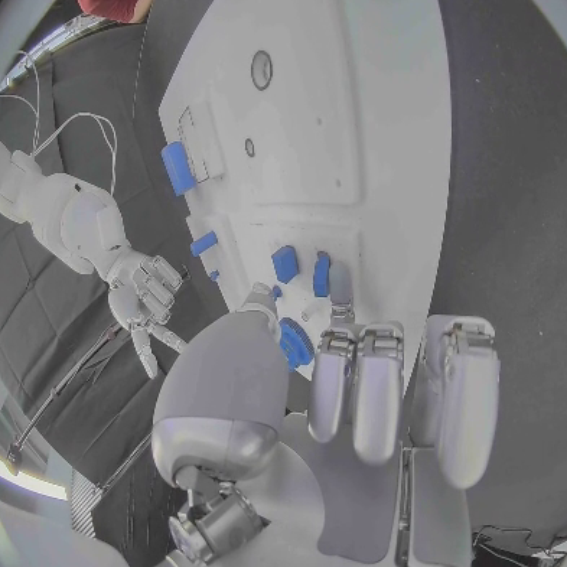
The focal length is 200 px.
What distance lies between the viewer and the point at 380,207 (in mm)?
101

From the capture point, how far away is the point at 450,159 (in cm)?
6.5

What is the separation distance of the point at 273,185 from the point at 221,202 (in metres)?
0.114

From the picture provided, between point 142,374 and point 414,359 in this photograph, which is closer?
point 414,359

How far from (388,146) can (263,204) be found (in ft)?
0.392

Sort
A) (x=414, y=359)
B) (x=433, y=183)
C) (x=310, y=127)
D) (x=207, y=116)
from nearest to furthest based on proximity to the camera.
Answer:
1. (x=433, y=183)
2. (x=310, y=127)
3. (x=414, y=359)
4. (x=207, y=116)

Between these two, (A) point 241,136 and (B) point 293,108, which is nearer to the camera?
(B) point 293,108

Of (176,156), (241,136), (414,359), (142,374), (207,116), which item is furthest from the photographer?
(142,374)

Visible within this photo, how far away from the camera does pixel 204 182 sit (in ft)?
0.812

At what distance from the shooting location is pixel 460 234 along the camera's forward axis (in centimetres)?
7.5

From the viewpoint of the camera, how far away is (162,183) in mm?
429

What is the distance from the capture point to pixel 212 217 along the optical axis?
0.811 feet

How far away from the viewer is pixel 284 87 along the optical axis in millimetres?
101

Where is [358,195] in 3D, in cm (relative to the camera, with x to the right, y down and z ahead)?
(4.3, -4.2, 10.4)

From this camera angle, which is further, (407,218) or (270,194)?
(270,194)

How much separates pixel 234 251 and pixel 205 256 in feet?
0.341

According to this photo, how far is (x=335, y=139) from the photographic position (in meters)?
0.096

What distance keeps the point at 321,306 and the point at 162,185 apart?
48.6 centimetres

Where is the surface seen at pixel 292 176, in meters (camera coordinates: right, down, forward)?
(0.005, -0.060, 0.130)

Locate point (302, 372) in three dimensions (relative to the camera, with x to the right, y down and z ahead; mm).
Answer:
(29, 115, 301)

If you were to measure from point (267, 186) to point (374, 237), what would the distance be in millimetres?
90

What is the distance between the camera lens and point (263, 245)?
0.636 feet

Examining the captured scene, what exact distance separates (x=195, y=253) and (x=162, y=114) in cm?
22.3
